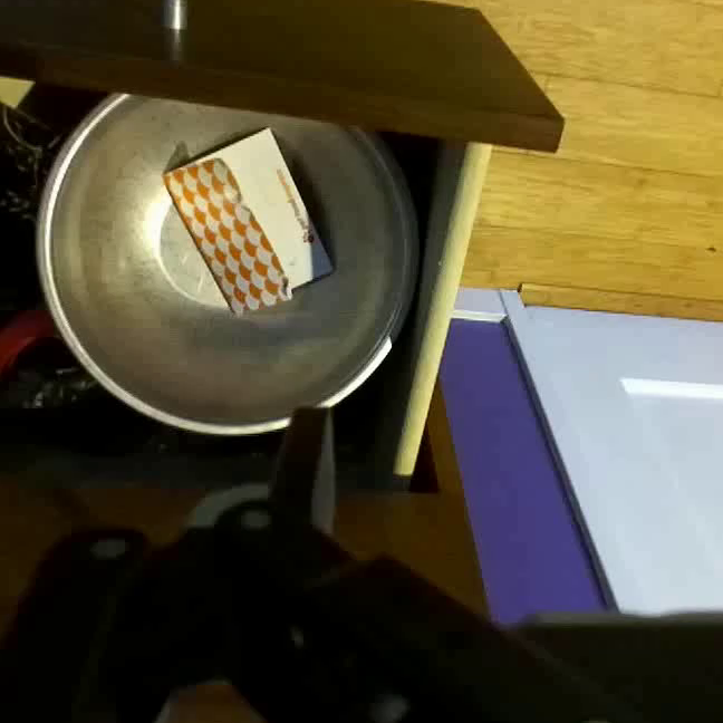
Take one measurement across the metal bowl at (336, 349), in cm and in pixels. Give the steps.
Real span ~ 19.5 cm
Opposite edges: (37, 246), (413, 297)
Apparent span = sqrt((413 - 37)**2 + (297 - 246)**2) = 379 px
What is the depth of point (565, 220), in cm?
150.1
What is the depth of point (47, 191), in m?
0.40
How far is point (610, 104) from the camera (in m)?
1.39
